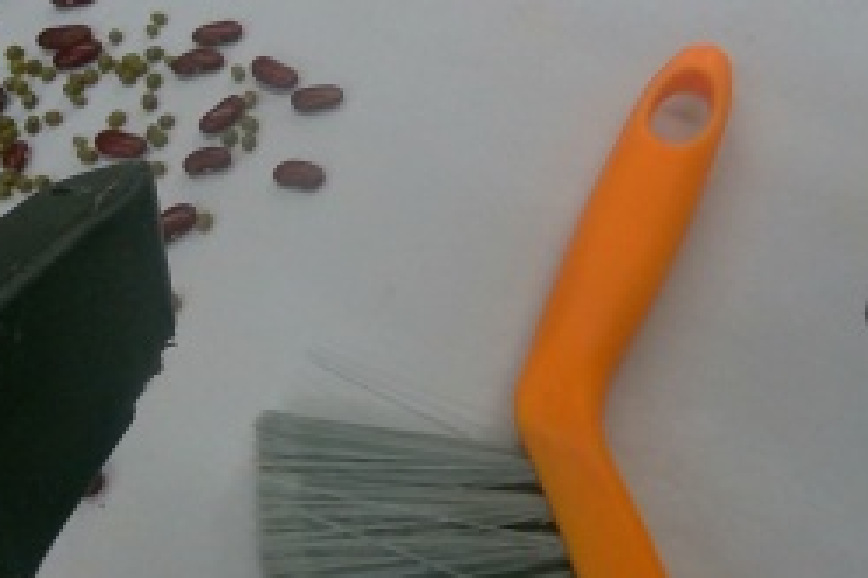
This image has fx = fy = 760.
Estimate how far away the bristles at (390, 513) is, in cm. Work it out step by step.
Physical size ≈ 6.5 cm
Opposite edges: (257, 513), (547, 513)
Size in pixels = 547 - 257 = 290 px
Distance from the camera = focal length · physical size / size in pixels = 760 · 6.5 / 290 = 17.0 cm
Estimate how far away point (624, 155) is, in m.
0.195
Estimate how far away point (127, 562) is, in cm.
17.0
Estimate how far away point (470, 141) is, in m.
0.215
